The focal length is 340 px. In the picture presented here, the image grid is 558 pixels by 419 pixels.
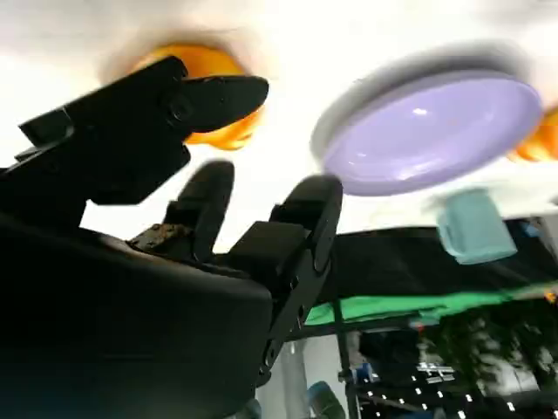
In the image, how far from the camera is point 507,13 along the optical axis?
8.50 inches

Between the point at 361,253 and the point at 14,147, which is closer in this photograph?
the point at 14,147

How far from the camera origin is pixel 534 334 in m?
3.49

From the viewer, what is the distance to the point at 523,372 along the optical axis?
365.0cm

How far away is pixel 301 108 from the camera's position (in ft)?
0.89

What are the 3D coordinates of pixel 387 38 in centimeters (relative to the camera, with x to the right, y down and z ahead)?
(7.0, -11.3, 22.0)

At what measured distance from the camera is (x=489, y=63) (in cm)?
25.5

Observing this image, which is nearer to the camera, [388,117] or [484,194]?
[388,117]

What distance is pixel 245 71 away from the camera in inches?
8.87

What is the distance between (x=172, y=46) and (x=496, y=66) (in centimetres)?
23.8

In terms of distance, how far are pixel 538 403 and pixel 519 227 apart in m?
4.04

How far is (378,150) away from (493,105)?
0.10 m

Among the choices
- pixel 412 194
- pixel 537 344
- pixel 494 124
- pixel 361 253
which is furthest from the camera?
pixel 537 344

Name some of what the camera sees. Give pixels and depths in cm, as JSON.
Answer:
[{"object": "plate", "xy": [435, 131], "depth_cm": 33.0}, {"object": "bread", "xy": [210, 60], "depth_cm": 19.7}]

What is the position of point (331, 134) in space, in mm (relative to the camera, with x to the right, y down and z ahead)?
(47, -71, 308)

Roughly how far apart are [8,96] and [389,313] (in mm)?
1166

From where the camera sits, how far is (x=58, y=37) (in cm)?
18.4

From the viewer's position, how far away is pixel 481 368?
3.76m
